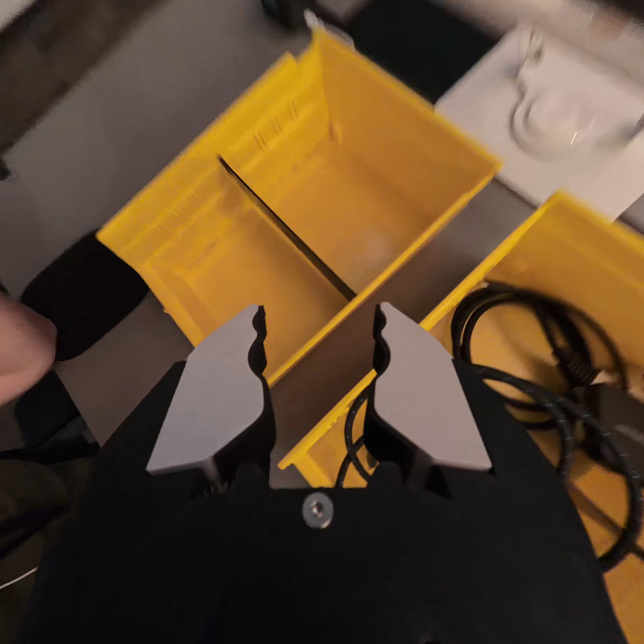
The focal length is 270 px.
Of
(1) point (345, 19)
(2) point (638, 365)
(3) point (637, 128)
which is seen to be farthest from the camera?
(1) point (345, 19)

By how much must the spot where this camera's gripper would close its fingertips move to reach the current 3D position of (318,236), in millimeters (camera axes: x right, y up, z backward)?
(-3, 95, -178)

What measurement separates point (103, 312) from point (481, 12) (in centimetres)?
60.2

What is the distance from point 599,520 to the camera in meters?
0.185

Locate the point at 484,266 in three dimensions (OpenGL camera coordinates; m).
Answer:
(0.115, 0.039, -0.191)

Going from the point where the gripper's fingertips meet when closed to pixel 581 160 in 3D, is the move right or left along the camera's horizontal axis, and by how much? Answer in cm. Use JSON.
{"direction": "right", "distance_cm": 27.4}

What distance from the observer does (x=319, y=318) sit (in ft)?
1.010

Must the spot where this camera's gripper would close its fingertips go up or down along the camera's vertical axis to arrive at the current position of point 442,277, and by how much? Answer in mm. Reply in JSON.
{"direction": "up", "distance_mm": 41}

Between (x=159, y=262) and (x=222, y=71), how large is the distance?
305mm

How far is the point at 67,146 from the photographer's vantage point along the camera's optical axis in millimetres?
413

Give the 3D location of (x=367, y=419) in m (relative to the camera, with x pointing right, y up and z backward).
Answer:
(0.012, -0.027, -0.074)

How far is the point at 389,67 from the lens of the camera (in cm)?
34.3

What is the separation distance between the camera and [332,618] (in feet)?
0.127

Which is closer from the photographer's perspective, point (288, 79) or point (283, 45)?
point (288, 79)

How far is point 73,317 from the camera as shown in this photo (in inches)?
13.48

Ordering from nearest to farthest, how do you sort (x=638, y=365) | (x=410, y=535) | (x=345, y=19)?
(x=410, y=535), (x=638, y=365), (x=345, y=19)

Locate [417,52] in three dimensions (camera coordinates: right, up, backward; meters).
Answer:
(0.120, 0.339, -0.340)

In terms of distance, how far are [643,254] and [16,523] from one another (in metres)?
0.620

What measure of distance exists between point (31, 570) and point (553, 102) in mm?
749

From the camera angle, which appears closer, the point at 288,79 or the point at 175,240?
the point at 288,79

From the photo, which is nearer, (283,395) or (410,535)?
(410,535)

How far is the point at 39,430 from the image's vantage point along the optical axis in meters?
0.466

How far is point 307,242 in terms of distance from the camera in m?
0.324

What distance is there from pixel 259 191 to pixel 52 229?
324 millimetres

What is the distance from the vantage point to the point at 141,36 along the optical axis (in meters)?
0.424

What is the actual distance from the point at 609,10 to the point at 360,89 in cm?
16.5

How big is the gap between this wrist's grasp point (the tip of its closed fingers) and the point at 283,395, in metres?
0.185
